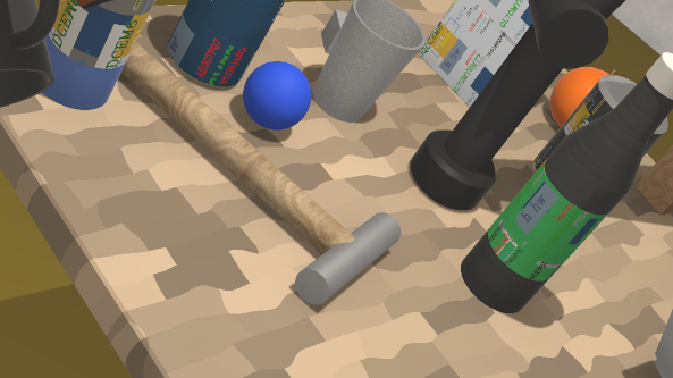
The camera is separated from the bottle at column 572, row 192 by 80 centimetres.
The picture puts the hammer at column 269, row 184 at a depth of 81 centimetres.
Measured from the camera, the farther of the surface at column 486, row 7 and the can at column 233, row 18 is the surface at column 486, row 7.
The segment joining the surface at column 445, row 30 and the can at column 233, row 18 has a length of 30 centimetres.
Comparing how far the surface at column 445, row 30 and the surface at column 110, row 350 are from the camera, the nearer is the surface at column 445, row 30.
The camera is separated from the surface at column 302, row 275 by 77 centimetres.
